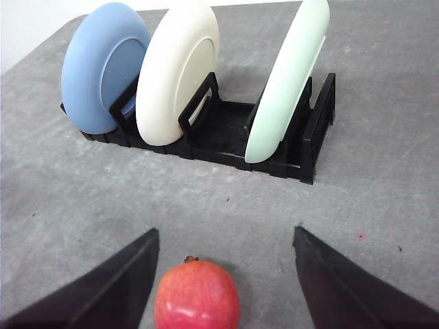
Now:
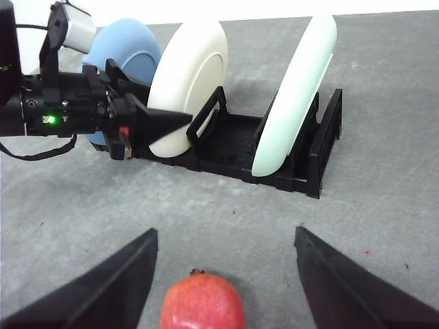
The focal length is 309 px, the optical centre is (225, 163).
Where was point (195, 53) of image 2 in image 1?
[185, 37]
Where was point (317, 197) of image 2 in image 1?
[311, 183]
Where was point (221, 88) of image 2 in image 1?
[213, 74]
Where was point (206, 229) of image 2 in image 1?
[200, 217]
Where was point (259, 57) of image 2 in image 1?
[252, 43]
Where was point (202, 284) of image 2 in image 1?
[196, 270]
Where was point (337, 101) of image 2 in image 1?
[330, 86]
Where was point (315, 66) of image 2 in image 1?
[308, 48]
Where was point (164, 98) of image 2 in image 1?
[154, 84]
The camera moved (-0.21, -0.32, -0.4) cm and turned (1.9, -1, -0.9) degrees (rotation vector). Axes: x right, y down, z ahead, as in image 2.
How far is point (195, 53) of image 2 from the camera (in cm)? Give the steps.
In image 1: (185, 37)
Lens distortion: small
Corrected for the turn = (185, 37) rotated by (-1.9, 1, 0.9) degrees = (193, 48)
Shift in y = 48 - 53 = -5 px, too small to triangulate
Estimated depth ≈ 34.5 cm
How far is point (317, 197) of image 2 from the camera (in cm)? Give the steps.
In image 1: (311, 183)
Lens distortion: small
Corrected for the turn = (311, 183) rotated by (-1.9, 1, 0.9) degrees = (317, 195)
Shift in y = 195 - 197 = -2 px, too small to triangulate
Estimated depth ≈ 37.7 cm
